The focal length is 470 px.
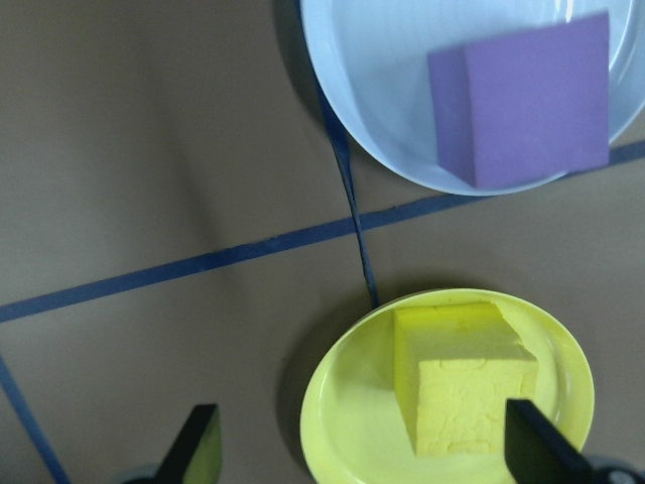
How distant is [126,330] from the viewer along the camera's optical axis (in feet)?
1.003

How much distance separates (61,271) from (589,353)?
354 millimetres

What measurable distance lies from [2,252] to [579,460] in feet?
1.041

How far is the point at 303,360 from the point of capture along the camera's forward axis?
31.5 centimetres

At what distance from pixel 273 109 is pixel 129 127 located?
83 mm

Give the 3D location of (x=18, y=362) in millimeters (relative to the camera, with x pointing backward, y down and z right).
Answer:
(-308, 80, -204)

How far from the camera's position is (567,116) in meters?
0.207

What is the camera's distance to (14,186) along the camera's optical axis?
0.899 feet

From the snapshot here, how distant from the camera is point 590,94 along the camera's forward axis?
20.4 centimetres

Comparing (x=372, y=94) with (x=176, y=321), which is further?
(x=176, y=321)

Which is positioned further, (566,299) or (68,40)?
(566,299)

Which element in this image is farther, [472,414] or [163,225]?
[163,225]

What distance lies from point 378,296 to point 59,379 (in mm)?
221

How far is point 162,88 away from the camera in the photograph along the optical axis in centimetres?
26.0

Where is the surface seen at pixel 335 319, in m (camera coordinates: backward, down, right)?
(-0.307, 0.051, 0.006)

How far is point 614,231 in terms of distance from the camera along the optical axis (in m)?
0.296

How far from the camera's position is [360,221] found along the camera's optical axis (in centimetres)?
28.6

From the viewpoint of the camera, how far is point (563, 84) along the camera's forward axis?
20.2 centimetres

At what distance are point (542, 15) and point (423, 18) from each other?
66 millimetres

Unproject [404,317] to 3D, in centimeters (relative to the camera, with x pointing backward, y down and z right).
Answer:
(-28.8, 4.7, 4.8)

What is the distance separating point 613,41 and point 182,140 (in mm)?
249
